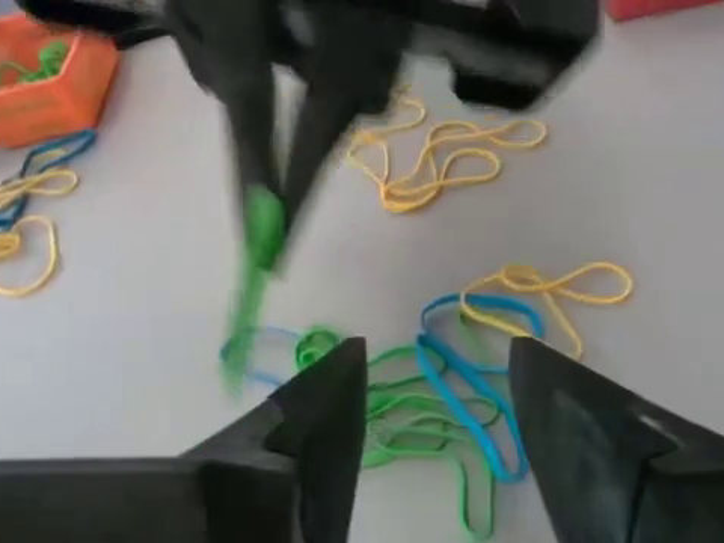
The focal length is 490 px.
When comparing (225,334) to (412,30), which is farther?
(225,334)

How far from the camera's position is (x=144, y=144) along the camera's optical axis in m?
0.430

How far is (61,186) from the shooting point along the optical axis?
0.416m

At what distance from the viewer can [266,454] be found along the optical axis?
0.059m

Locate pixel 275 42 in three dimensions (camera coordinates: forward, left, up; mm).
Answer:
(141, 24, 65)

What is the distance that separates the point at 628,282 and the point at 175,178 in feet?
1.082

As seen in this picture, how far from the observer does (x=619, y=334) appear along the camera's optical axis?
0.242m

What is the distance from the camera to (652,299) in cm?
24.9

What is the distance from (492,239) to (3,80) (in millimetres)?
494

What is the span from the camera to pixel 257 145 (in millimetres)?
141

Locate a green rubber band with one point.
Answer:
[263,239]

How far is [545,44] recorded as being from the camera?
0.475ft

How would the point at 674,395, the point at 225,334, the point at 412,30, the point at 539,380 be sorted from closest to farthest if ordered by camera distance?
the point at 539,380 → the point at 412,30 → the point at 674,395 → the point at 225,334

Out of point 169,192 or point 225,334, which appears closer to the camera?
point 225,334

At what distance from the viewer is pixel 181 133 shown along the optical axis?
0.427m

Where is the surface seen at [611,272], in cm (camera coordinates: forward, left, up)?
(26.4, -14.0, 0.0)

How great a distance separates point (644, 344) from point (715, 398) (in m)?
0.038

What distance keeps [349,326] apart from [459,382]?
71mm
